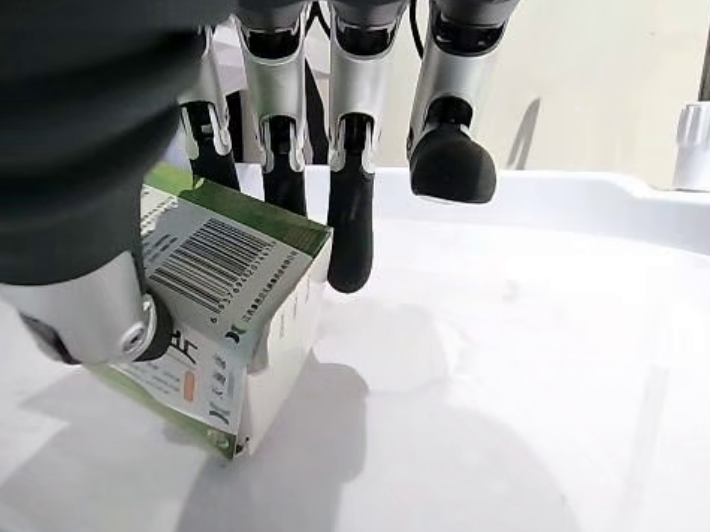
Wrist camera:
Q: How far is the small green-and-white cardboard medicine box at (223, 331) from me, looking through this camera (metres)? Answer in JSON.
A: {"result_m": 0.092}
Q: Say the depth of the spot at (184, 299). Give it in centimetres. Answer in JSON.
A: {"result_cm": 9.5}
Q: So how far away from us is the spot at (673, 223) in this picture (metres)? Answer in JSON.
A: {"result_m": 0.328}
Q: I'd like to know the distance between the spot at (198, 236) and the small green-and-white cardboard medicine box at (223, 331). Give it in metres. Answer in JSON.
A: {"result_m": 0.026}
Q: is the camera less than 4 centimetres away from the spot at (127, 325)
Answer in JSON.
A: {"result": false}
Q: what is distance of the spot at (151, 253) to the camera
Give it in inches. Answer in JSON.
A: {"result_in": 4.0}
